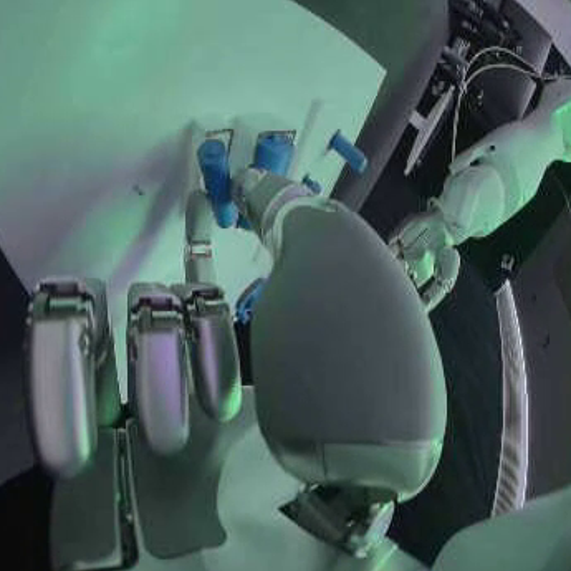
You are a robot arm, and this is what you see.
Between the spot at pixel column 285, row 38 and the spot at pixel column 254, row 22, which is further from where the shot was taken?
the spot at pixel column 285, row 38
Between the spot at pixel column 163, row 234 and the spot at pixel column 103, row 212, which is further from where the shot was taken?
the spot at pixel column 163, row 234
Between the spot at pixel column 225, row 134 and the spot at pixel column 419, row 239, which is further from where the shot was taken?
the spot at pixel column 419, row 239
At what distance from the camera does the spot at pixel column 158, row 143 appear?
roughly 9.5 cm
What is the Euclidean distance between the spot at pixel column 163, row 234 and the spot at pixel column 419, row 239?
roughly 40.7 cm
